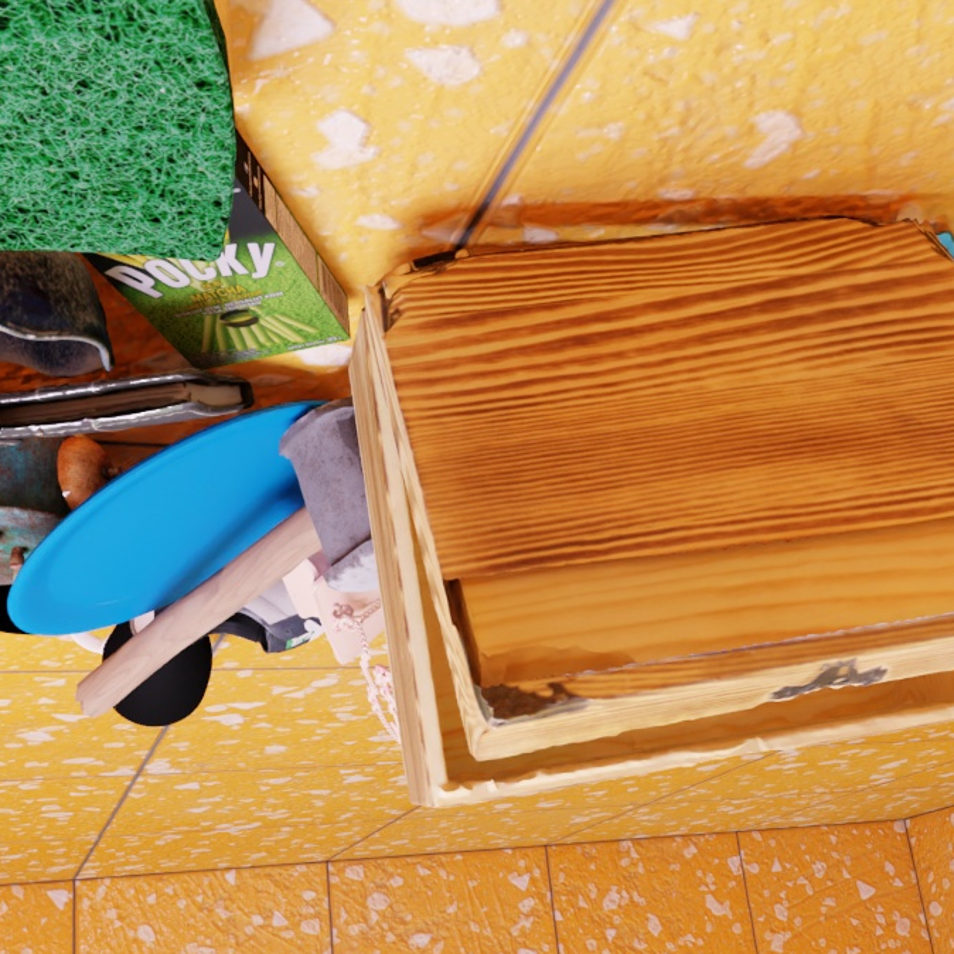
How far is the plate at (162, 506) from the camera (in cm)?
75.5
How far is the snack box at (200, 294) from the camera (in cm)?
57.6
